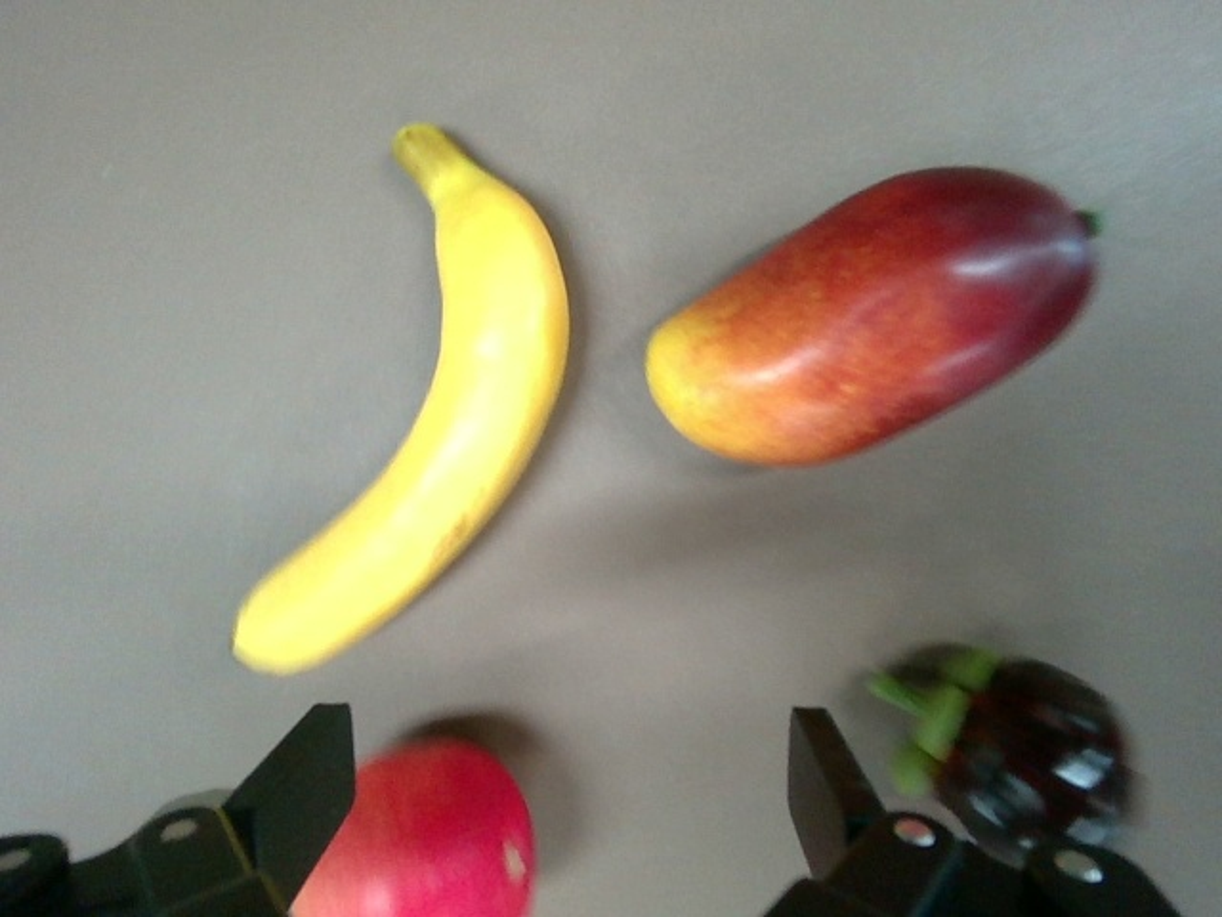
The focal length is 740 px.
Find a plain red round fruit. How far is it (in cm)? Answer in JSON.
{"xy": [424, 843], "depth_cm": 22.2}
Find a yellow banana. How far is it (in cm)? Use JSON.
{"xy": [436, 426], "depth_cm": 22.0}
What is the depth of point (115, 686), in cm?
29.4
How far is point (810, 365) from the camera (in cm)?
18.8
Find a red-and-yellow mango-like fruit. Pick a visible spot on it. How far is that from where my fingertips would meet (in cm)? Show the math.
Where the fingertips would meet: pixel (570, 746), depth: about 16.4 cm
Red-and-yellow mango-like fruit: pixel (877, 316), depth: about 18.1 cm
Ahead = object depth - fingertip depth = 18.1 - 16.4 = 1.7 cm
Right of the fingertips: about 7.4 cm
Down from the fingertips: about -9.9 cm
Total distance = sqrt(ahead^2 + right^2 + down^2) = sqrt(1.7^2 + 7.4^2 + (-9.9)^2) = 12.5 cm
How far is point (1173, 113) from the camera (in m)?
0.216
